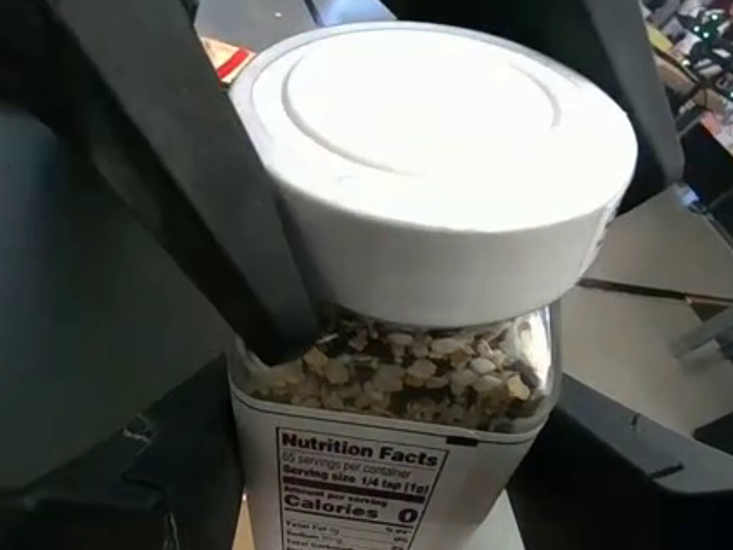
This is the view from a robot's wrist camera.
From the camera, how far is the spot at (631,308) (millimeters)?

3005 mm.

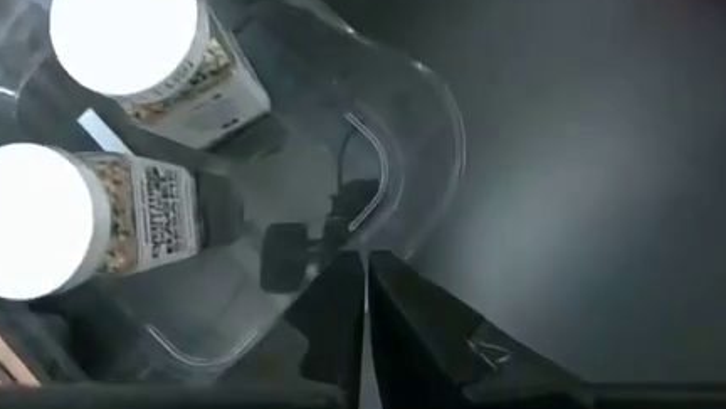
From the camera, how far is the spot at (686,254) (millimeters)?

261 mm.

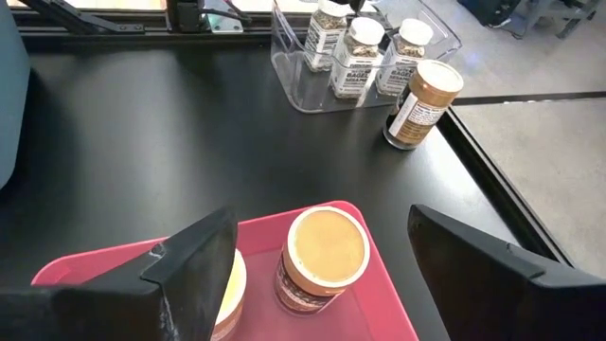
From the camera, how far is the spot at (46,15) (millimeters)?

406 mm.

